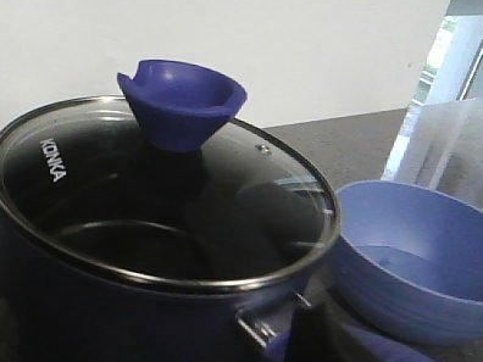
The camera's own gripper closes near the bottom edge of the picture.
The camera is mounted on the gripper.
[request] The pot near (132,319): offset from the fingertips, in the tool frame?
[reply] left: 0.3in, down: 2.4in and forward: 3.9in
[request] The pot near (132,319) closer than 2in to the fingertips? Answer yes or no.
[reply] no
